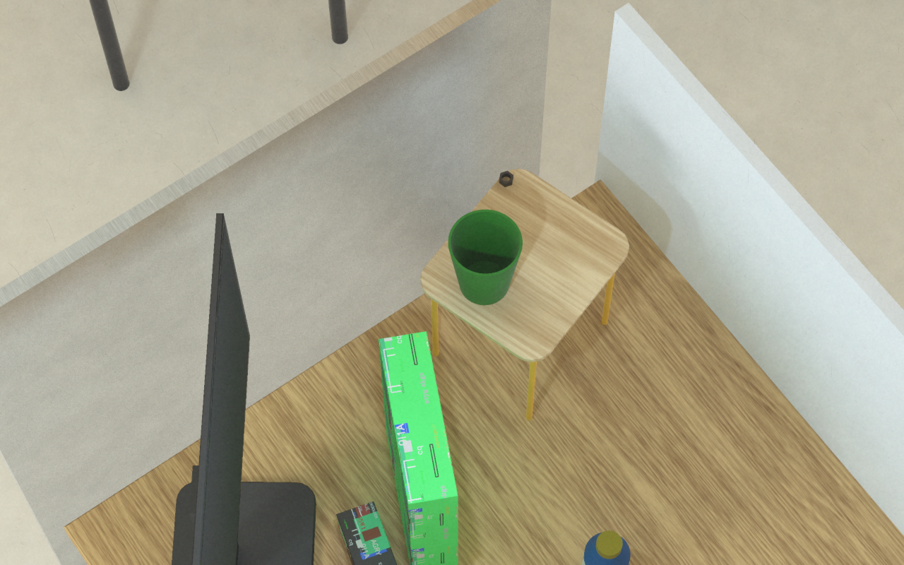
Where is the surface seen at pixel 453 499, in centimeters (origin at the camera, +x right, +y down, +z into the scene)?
(0.1, 23.5, 231.6)

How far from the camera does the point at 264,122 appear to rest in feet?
11.773

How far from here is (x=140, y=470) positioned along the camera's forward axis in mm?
3000

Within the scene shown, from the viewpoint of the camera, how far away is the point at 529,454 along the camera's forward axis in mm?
2630

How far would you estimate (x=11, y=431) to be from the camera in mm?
2656

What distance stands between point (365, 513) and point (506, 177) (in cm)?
43.6

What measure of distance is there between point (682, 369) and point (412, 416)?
0.470 metres

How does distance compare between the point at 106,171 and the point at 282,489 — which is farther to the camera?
the point at 106,171

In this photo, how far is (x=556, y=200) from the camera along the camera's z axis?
253.8 cm

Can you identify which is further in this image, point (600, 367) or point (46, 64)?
point (46, 64)

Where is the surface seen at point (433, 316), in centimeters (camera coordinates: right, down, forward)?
(-2.3, 4.1, 258.1)

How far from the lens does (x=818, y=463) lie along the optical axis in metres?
2.624

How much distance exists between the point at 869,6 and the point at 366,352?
1410 millimetres

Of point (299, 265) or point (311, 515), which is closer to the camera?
point (311, 515)

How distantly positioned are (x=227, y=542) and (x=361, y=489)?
0.935ft

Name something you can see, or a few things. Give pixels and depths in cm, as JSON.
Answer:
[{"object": "nut", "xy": [508, 175], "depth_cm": 254.8}, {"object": "bottle", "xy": [607, 549], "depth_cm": 244.3}]

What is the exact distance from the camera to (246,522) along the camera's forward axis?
2583mm

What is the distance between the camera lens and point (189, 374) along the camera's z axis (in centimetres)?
285.1
